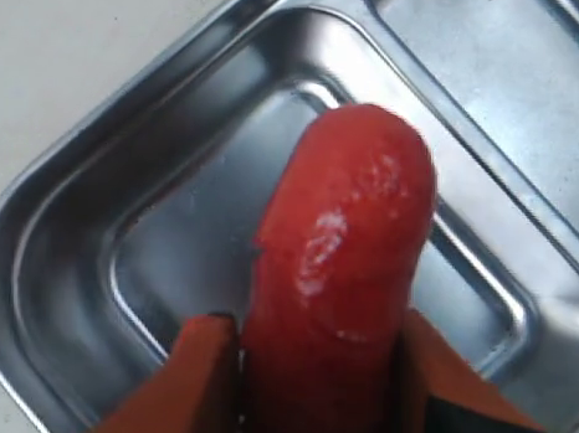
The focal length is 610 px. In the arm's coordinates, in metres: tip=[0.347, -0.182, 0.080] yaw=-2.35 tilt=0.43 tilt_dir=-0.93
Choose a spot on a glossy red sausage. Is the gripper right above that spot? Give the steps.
Glossy red sausage: at (338, 285)
Spot straight below the gripper: (313, 359)
Offset right in the picture: about 0.002 m
Offset up in the picture: about 0.017 m
Picture right, in the arm's axes = (cos(yaw), sin(yaw)) = (cos(-2.35), sin(-2.35)) = (-0.703, -0.711)
Picture up, in the arm's axes = (-sin(yaw), cos(yaw)) = (0.711, -0.703)
Move = offset right * picture right + offset up * picture up = 0.002 * (-0.703, -0.711) + 0.017 * (0.711, -0.703) = (0.011, -0.013) m
New position = tip + move = (0.347, -0.182) + (0.011, -0.013) = (0.358, -0.195) m
Length of the move = sqrt(0.011^2 + (-0.013)^2) = 0.017 m
Lined up (within 0.02 m)? 0.017 < 0.02, so yes
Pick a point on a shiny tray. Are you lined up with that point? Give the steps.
Shiny tray: at (45, 299)
Spot straight below the gripper: (313, 359)
Offset right in the picture: about -0.067 m
Offset up in the picture: about 0.007 m
Picture right, in the arm's axes = (cos(yaw), sin(yaw)) = (cos(-2.35), sin(-2.35)) = (-0.703, -0.711)
Picture up, in the arm's axes = (-sin(yaw), cos(yaw)) = (0.711, -0.703)
Move = offset right * picture right + offset up * picture up = -0.067 * (-0.703, -0.711) + 0.007 * (0.711, -0.703) = (0.052, 0.043) m
New position = tip + move = (0.347, -0.182) + (0.052, 0.043) = (0.399, -0.139) m
Length of the move = sqrt(0.052^2 + 0.043^2) = 0.067 m
Lined up (within 0.02 m)? 0.067 >= 0.02, so no
